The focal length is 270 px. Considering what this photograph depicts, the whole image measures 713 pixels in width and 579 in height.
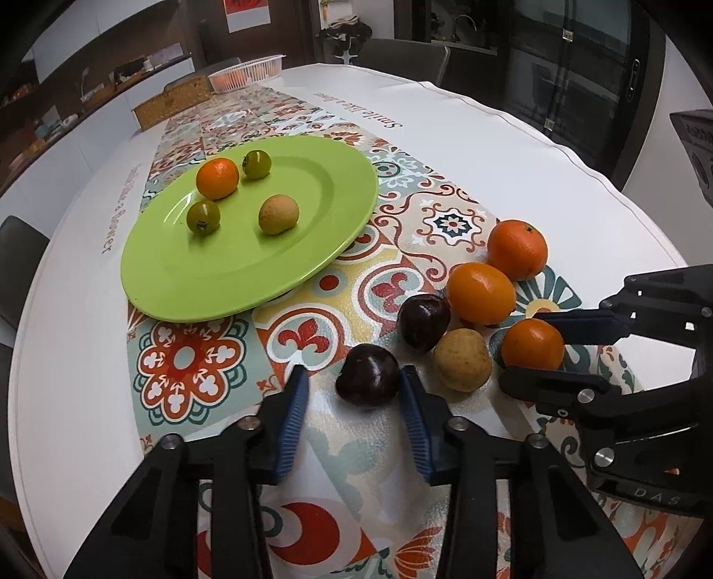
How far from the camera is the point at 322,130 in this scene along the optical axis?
29.5 centimetres

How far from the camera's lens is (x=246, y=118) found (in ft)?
1.226

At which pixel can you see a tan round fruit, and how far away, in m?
(462, 360), 0.106 m

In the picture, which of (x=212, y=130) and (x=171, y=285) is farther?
(x=212, y=130)

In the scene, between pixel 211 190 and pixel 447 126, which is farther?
pixel 447 126

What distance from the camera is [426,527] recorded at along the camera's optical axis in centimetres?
8.7

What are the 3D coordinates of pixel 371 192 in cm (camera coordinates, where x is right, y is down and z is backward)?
(1.2, -7.5, -17.5)

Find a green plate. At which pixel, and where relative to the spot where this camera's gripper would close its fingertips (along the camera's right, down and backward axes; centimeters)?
(187, 285), offset (-10.7, -4.6, -2.3)

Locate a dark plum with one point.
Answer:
(367,377)

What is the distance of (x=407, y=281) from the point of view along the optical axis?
0.159m

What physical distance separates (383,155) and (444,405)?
0.244 m

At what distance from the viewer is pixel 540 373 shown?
0.093 m

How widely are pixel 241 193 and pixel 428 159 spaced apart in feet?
0.601

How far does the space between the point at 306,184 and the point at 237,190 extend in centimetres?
6.6

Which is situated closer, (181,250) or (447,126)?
(181,250)

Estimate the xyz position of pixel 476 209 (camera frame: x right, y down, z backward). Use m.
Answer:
(0.098, -0.074, -0.195)

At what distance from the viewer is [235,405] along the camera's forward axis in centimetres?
12.4

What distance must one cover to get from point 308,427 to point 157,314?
0.108 meters

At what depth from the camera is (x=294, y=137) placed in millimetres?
241

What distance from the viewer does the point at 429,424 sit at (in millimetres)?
80
